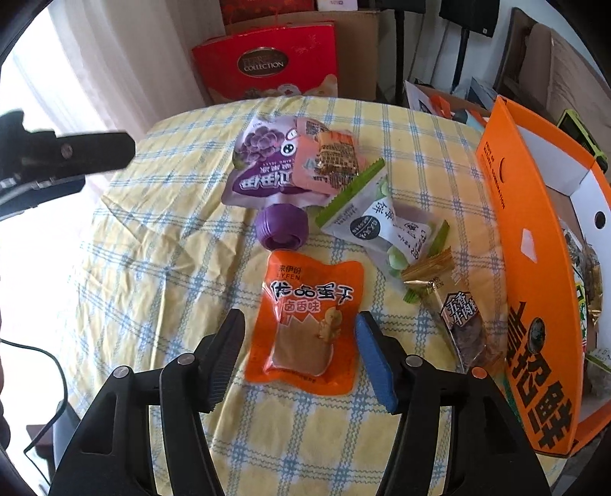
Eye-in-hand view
distant one of the orange pouch @ [305, 324], the pink packet @ [325, 160]: the pink packet
point-to-point distance the orange pouch @ [305, 324]–the desk @ [152, 267]: 0.13 metres
camera depth of the gold-ended wrapper @ [458, 317]: 0.10 metres
lens-to-desk @ [152, 267] distance: 0.16 metres
the purple cap @ [282, 225] depth from viewpoint: 0.13 metres
the spot at [241, 422] depth: 0.10 metres
camera range to the spot at [368, 405]: 0.10 metres
straight-line distance the purple cap @ [282, 225] to the spot at [241, 422]: 0.12 metres
